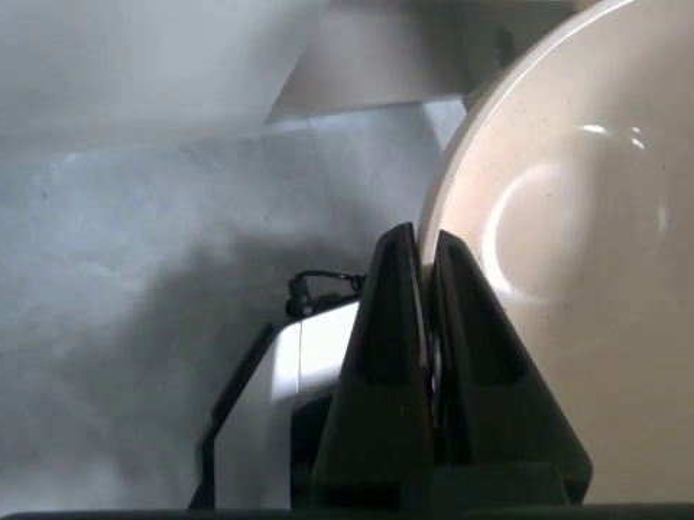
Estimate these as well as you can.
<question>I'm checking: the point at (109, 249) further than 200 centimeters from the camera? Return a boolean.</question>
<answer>false</answer>
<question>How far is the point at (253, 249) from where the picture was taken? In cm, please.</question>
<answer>That's 78.2 centimeters.</answer>
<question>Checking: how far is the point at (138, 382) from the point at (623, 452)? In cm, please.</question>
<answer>68.9 centimeters or so.</answer>
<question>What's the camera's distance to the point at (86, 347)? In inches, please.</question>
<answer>Close to 26.8 inches.</answer>
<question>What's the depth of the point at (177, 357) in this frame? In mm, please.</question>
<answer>Estimated at 725 millimeters.</answer>
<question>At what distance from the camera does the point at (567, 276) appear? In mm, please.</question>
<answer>Approximately 165 millimeters.</answer>
